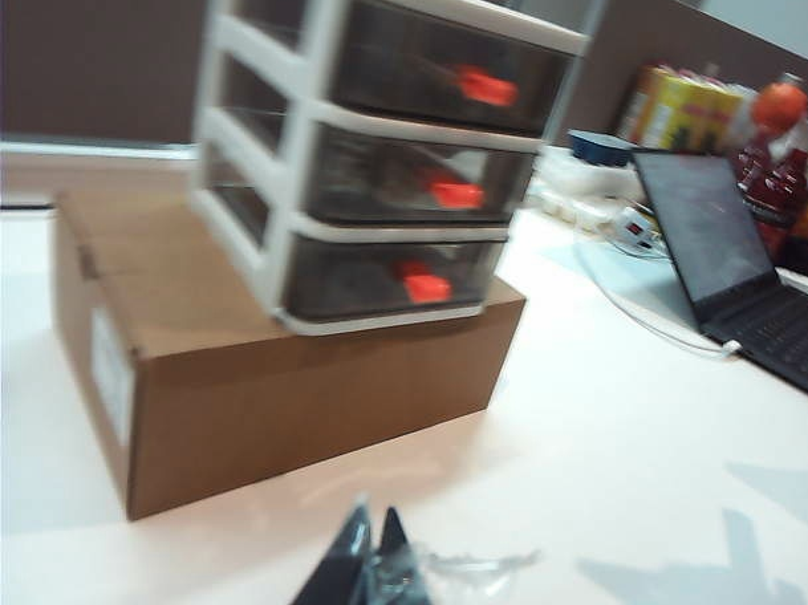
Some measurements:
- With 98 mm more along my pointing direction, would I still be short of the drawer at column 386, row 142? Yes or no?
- yes
